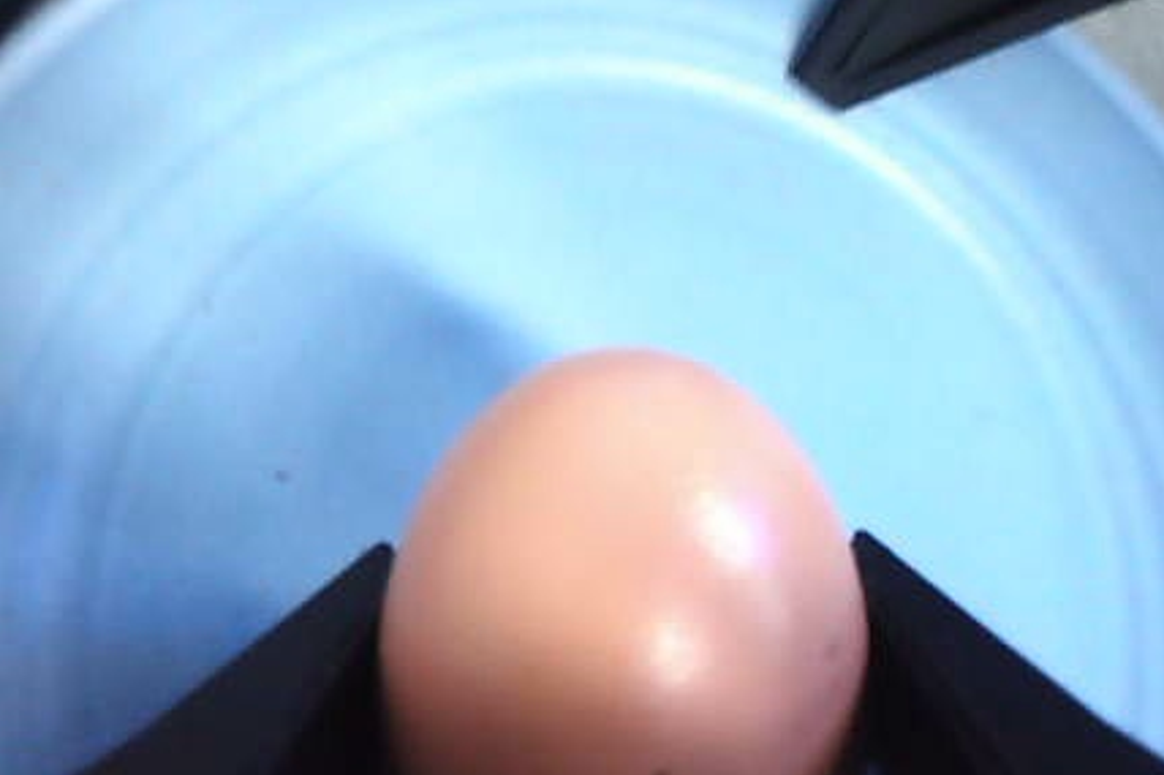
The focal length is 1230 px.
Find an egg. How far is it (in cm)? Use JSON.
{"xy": [621, 653], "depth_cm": 9.2}
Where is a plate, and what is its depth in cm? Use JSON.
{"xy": [433, 118], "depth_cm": 18.7}
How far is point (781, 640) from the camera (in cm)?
9.6
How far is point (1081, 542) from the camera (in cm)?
20.2
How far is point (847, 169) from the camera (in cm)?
21.1
